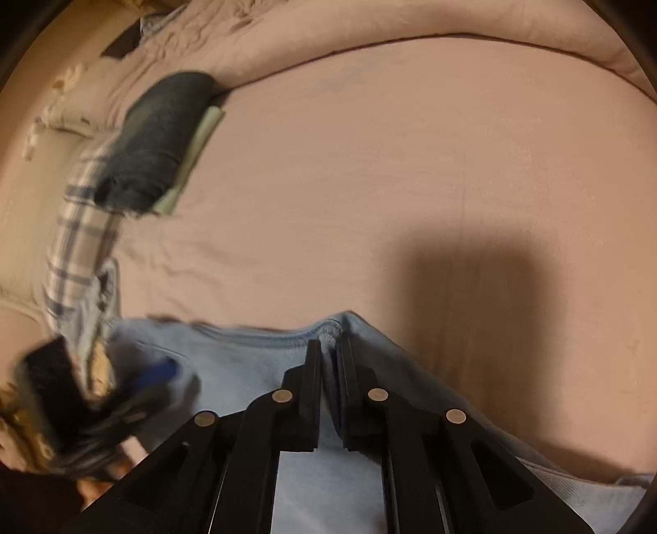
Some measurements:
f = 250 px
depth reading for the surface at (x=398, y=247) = 14 cm.
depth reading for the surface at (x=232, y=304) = 20 cm.
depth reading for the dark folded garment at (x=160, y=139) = 25 cm.
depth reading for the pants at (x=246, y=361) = 16 cm.
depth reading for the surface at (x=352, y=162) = 17 cm.
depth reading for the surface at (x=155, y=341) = 19 cm.
